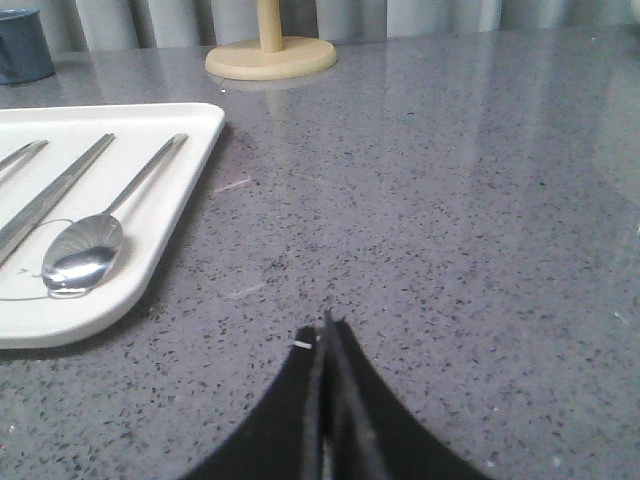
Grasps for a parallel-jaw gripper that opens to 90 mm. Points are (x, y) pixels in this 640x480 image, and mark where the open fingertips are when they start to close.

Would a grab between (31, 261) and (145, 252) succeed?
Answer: Yes

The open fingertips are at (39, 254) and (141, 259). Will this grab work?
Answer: Yes

